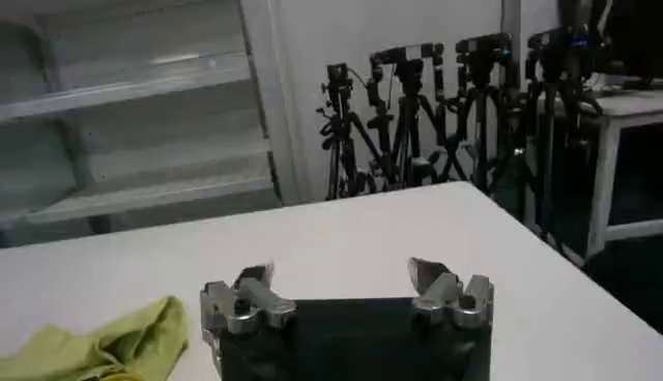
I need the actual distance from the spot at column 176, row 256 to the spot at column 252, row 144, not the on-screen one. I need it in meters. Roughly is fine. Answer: 1.0m
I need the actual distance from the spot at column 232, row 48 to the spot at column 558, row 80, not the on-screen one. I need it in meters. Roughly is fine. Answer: 1.3m
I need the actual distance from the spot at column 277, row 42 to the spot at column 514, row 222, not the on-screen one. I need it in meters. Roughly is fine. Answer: 1.4m
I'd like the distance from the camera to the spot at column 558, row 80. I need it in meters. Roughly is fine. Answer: 1.2m
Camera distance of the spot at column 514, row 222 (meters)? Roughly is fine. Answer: 0.5m
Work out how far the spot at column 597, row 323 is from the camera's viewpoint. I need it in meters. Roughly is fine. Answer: 0.3m
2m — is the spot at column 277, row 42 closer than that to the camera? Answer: yep
